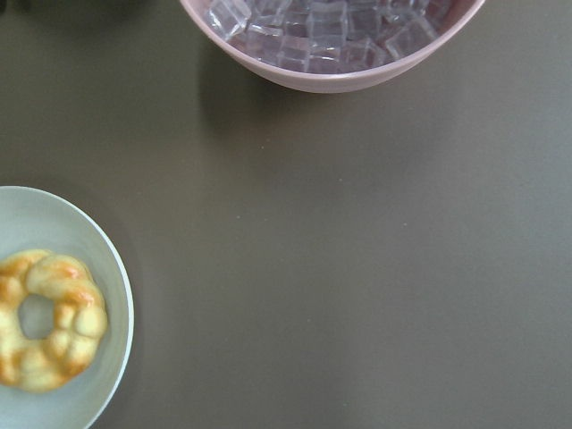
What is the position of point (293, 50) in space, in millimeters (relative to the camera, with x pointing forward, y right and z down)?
(273, 4, -107)

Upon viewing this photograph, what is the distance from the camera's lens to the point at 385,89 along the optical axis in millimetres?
318

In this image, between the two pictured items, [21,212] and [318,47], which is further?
[21,212]

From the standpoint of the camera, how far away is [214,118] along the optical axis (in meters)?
0.329

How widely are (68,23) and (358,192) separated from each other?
283 millimetres

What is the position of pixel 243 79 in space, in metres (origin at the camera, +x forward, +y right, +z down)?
(0.330, -0.035, -0.106)

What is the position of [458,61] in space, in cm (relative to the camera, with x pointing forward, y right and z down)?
(31.4, 13.0, -11.5)

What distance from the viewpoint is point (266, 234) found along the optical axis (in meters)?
0.317

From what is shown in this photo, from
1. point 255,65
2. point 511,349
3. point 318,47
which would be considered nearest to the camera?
point 255,65

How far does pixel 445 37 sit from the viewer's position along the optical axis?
0.218 metres

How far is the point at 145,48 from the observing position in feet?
1.118

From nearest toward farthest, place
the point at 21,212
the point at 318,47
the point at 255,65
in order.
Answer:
the point at 255,65 < the point at 318,47 < the point at 21,212

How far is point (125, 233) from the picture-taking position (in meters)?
0.330

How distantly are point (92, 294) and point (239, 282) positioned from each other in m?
0.113

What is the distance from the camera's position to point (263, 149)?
1.059ft

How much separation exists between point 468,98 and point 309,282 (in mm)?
183

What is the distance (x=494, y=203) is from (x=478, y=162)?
0.106 feet

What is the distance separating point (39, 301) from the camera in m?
0.335

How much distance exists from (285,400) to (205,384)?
2.43 inches

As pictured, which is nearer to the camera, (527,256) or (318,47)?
(318,47)

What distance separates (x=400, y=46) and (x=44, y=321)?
0.337 meters

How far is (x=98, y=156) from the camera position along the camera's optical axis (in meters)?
0.337

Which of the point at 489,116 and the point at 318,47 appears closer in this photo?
the point at 318,47
